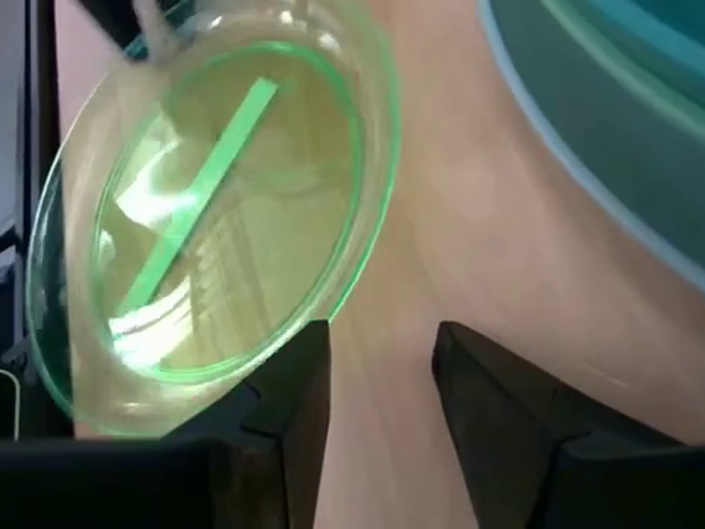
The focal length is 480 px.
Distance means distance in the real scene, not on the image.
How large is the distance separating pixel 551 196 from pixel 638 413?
47 mm

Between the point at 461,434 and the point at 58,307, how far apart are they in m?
0.172

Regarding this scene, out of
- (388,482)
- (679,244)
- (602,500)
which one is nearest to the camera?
(602,500)

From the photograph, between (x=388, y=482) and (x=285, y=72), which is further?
(x=285, y=72)

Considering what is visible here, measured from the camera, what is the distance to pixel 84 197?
0.206 meters

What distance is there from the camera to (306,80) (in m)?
0.156

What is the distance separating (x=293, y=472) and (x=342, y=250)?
0.075 m

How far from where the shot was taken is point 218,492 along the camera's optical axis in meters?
0.039

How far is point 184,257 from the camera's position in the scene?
0.164 m

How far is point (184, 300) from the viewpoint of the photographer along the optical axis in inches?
6.26

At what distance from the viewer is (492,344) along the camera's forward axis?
9.0 cm

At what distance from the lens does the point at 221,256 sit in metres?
0.156

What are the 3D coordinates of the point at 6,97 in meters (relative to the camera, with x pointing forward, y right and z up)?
(0.278, -0.206, 0.099)

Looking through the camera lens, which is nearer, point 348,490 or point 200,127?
point 348,490

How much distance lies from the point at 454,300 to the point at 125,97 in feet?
0.585

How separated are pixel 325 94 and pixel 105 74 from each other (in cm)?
14.4

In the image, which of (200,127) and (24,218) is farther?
(24,218)

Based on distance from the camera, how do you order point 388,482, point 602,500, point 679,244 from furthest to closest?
1. point 388,482
2. point 679,244
3. point 602,500

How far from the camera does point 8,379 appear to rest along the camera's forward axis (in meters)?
0.171

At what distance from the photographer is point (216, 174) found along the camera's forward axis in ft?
0.546

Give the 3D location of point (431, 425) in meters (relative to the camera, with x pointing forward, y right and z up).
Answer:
(0.106, 0.017, -0.036)

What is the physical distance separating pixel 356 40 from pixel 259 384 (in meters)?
0.118

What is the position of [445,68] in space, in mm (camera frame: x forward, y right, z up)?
(130, 25, 53)
